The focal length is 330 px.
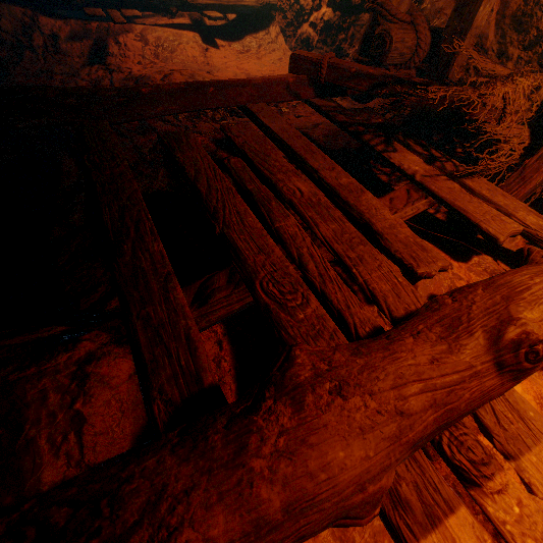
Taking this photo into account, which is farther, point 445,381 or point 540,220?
point 540,220

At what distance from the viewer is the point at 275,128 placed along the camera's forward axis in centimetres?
254

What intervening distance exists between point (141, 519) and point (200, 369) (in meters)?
0.53

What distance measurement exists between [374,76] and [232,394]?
9.04 feet

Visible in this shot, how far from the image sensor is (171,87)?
240 cm

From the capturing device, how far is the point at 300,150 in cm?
235

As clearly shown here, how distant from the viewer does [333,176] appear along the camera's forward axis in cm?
216

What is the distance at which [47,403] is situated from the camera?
3.28 feet

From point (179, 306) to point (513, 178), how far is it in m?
2.54

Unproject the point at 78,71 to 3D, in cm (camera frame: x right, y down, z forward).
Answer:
(-260, -270, 426)

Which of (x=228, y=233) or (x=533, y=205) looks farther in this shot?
(x=533, y=205)

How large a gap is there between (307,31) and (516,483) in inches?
245

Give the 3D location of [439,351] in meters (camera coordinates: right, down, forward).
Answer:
(0.53, 0.25, 1.05)

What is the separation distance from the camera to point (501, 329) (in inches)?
43.5

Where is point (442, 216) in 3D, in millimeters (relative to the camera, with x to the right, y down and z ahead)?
(1448, -471, 2782)

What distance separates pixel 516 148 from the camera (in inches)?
92.9

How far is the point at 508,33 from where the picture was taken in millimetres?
3004

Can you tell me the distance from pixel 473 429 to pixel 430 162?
186 cm

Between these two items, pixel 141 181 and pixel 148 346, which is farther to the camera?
pixel 141 181

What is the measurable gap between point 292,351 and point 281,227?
93 cm

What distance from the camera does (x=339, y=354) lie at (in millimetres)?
1001

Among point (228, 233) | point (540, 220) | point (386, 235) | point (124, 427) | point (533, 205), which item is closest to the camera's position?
point (124, 427)

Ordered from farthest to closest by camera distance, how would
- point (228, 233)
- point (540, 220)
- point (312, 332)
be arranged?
1. point (540, 220)
2. point (228, 233)
3. point (312, 332)
